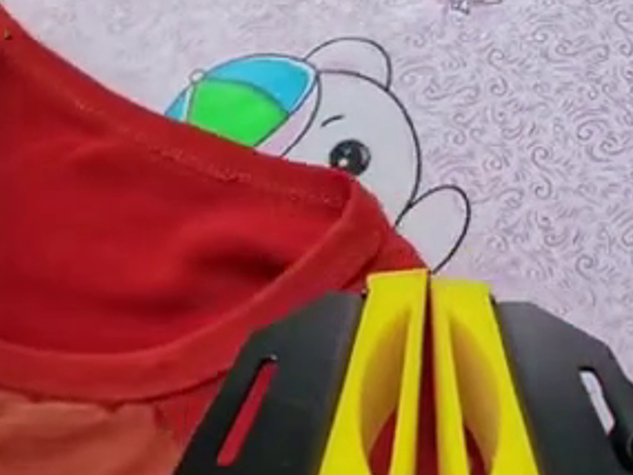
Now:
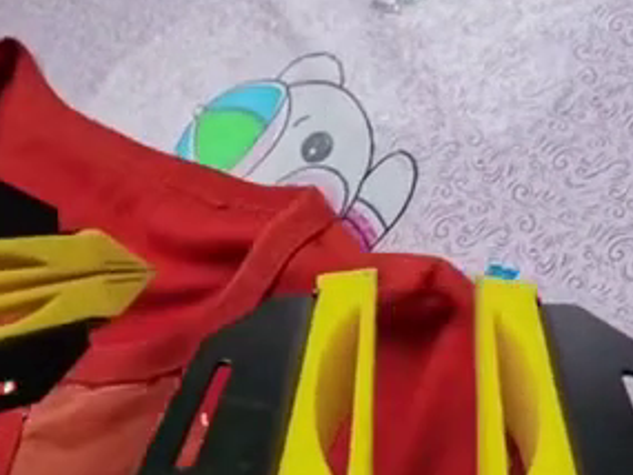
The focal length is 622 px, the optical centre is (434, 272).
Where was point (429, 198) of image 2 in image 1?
[481, 250]
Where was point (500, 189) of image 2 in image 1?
[563, 256]
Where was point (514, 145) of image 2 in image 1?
[584, 207]
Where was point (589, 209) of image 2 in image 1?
out of view
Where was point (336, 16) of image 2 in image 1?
out of view
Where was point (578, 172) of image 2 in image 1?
out of view
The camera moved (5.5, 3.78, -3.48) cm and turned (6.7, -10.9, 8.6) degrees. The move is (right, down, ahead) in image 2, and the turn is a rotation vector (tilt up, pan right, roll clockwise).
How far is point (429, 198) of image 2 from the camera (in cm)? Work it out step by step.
In image 1: (481, 250)
Lens distortion: small
With the camera's turn undone = (481, 250) rotated by (-6.7, 10.9, -8.6) degrees = (605, 307)
Parallax in x = 605 − 429 = 176 px
Pixels from centre = 605 − 434 = 171 px
Depth = (focal length × move right − pixels from centre × move ahead) / parallax = (622 × 5.5 − 171 × (-3.48)) / 176 = (3421 − (-595.08)) / 176 = 4016.08 / 176 = 22.8 cm
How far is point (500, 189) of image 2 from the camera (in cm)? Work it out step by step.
In image 1: (563, 256)
Lens distortion: small
With the camera's turn undone = (563, 256) rotated by (-6.7, 10.9, -8.6) degrees = (695, 300)
Parallax in x = 695 − 500 = 195 px
Pixels from centre = 695 − 434 = 261 px
Depth = (focal length × move right − pixels from centre × move ahead) / parallax = (622 × 5.5 − 261 × (-3.48)) / 195 = (3421 − (-908.28)) / 195 = 4329.28 / 195 = 22.2 cm
